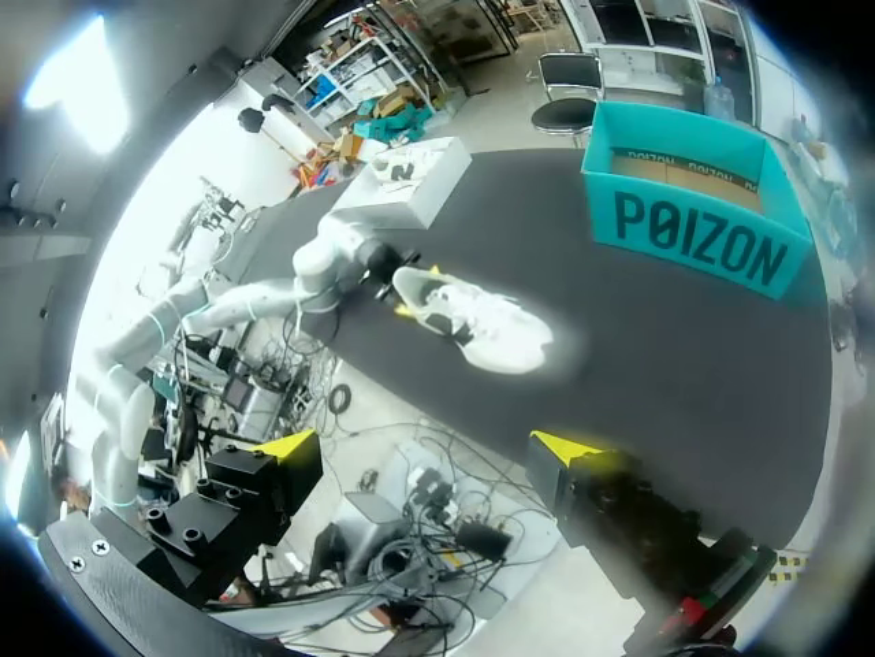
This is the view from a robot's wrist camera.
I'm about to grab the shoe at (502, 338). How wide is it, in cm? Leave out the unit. 9.5
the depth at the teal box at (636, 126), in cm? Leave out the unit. 36.7
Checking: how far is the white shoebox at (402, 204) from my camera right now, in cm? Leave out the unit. 64.2
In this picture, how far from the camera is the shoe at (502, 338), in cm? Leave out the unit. 39.4
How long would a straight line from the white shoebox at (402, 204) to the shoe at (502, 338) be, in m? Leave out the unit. 0.432
